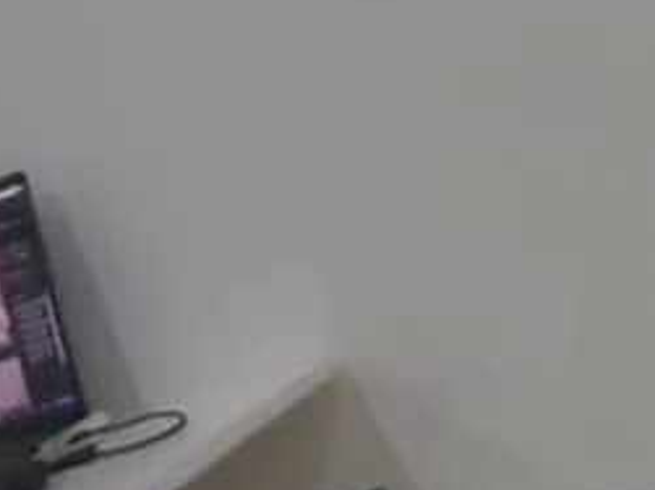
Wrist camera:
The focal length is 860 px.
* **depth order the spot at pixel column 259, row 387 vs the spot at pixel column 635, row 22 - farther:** the spot at pixel column 259, row 387
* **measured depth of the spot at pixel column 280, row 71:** 815 millimeters
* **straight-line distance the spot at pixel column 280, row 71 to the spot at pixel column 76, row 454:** 368 millimeters
